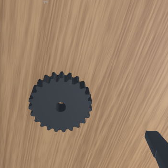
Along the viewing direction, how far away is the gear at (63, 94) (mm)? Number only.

129

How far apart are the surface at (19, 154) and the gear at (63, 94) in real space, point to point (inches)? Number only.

2.9

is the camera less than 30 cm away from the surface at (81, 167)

yes

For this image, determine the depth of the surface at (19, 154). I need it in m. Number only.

0.164

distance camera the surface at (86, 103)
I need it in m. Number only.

0.133

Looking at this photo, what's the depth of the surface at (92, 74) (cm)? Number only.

13.6

